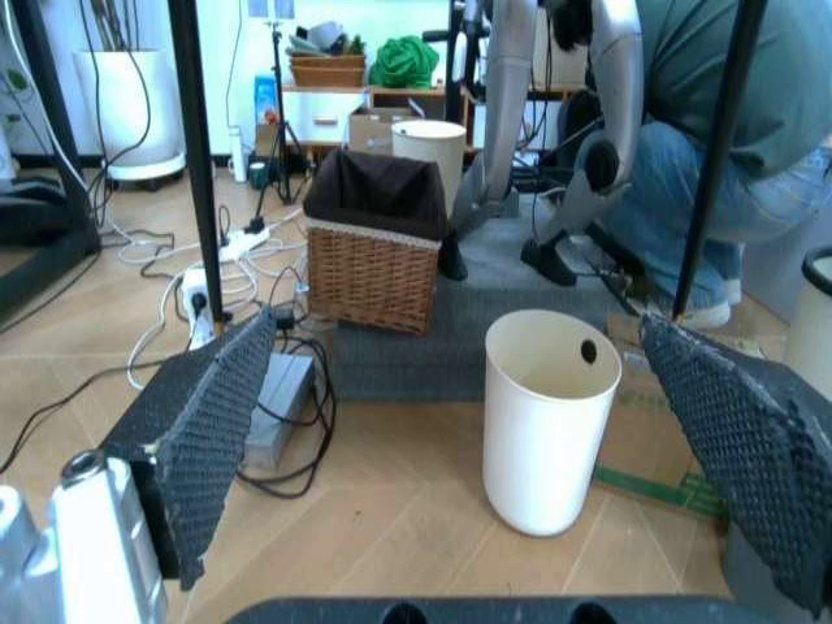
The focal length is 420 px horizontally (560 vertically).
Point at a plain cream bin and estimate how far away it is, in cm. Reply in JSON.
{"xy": [553, 369], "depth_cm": 83.7}
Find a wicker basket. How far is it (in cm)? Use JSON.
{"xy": [371, 276], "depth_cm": 98.6}
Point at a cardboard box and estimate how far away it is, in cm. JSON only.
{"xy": [371, 124], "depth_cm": 205.7}
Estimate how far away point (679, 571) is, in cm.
73.2
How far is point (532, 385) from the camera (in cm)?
85.5
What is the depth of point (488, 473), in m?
0.784
